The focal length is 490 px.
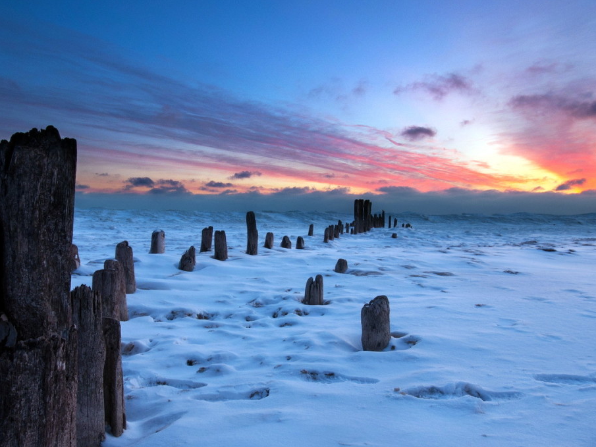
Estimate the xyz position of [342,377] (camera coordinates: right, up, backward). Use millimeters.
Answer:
(401, -1402, -4420)

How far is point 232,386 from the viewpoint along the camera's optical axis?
13.5 feet

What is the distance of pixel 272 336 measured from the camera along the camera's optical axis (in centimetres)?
565

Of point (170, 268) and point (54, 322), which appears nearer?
point (54, 322)

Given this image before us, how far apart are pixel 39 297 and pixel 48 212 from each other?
0.30m

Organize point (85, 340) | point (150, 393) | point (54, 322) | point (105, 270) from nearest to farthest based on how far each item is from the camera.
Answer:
point (54, 322) < point (85, 340) < point (150, 393) < point (105, 270)

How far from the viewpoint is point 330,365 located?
15.3ft

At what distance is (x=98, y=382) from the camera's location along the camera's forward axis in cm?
319

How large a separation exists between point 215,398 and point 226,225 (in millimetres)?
42830

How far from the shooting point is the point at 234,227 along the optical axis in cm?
4309

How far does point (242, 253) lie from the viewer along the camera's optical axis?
1393cm

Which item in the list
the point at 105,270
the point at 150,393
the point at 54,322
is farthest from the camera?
the point at 105,270

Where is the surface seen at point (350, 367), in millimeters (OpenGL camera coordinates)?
(490, -1377, -4644)

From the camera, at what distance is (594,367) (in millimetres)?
4887

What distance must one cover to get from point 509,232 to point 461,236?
13.5 meters

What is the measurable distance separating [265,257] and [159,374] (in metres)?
8.72

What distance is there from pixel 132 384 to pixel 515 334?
449cm

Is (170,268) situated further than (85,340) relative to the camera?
Yes

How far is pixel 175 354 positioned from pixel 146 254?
7120mm

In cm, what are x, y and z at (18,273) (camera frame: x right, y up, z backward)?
(-95, -17, -165)

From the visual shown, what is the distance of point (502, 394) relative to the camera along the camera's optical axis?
4.05m

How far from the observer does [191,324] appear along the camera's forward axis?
20.4ft

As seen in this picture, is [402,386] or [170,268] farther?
[170,268]
